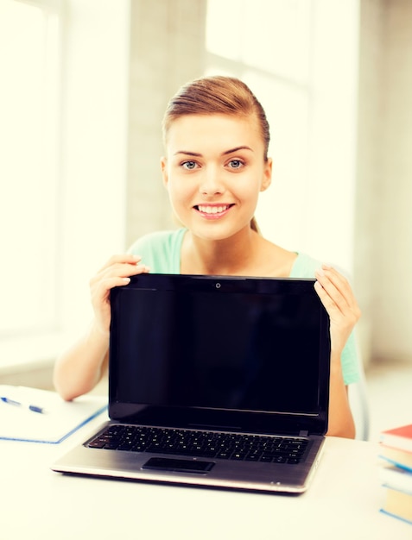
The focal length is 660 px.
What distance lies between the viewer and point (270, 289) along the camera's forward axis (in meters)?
0.99

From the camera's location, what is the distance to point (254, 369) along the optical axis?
3.27 feet

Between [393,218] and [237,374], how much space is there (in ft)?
12.1

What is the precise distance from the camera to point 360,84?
404cm

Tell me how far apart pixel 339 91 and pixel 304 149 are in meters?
0.41

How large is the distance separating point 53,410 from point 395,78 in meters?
3.93

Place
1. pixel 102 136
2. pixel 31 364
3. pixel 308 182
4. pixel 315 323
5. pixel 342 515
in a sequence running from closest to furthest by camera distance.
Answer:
pixel 342 515 < pixel 315 323 < pixel 31 364 < pixel 102 136 < pixel 308 182

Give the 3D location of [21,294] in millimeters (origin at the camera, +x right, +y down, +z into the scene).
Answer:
(-593, 79, 2111)

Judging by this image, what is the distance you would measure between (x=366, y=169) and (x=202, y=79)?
319 cm

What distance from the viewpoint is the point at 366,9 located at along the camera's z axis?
4.09 m

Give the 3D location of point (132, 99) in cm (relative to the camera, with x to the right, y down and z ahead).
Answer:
(-24, -55, 211)

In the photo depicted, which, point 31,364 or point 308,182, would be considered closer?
point 31,364

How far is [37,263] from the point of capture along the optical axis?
6.99 feet

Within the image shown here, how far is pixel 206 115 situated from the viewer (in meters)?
1.16

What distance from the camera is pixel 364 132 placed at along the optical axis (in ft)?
13.6

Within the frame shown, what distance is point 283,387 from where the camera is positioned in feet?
3.23

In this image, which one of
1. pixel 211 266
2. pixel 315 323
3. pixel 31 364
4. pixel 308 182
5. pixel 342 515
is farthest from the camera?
pixel 308 182

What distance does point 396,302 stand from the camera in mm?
4461

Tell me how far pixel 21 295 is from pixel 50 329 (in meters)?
0.14

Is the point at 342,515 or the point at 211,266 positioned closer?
the point at 342,515

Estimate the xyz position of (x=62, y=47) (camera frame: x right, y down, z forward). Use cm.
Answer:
(-46, -72, 211)

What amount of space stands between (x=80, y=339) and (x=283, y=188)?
108 inches
